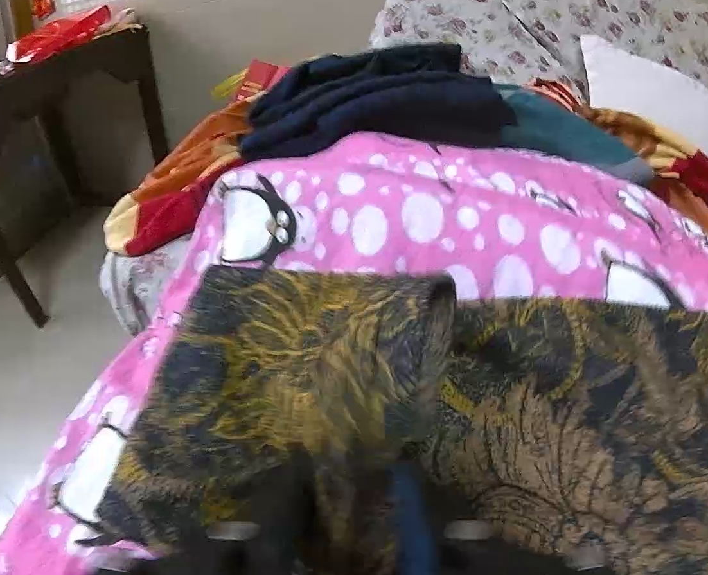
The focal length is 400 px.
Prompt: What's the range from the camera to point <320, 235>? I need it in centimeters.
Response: 17.5 cm.

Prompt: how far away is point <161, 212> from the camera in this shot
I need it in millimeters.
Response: 316 mm.

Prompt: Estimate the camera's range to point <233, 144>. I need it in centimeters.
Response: 37.2 cm.

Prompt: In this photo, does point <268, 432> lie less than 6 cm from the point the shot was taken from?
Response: No.

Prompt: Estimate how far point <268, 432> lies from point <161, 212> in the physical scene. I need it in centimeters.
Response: 27.3 cm.

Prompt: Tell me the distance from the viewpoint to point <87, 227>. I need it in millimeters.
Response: 1436 mm.

